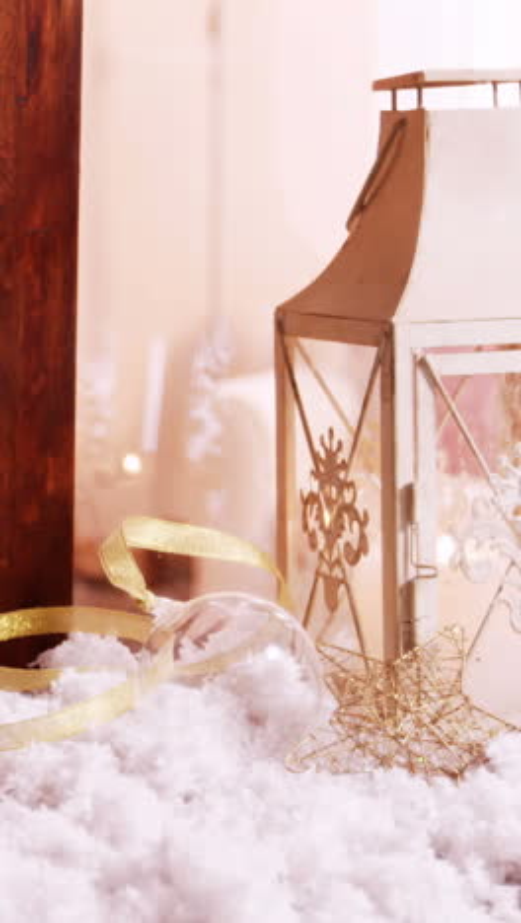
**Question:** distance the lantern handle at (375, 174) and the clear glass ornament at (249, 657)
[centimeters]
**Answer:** around 26.6 centimeters

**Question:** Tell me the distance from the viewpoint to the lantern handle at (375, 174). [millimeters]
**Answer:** around 1062 millimeters

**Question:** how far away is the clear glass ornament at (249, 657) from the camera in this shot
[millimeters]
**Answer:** around 955 millimeters

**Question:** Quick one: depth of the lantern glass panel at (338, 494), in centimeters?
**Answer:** around 103.8 centimeters

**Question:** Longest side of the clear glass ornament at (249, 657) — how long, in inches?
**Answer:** around 3.5 inches

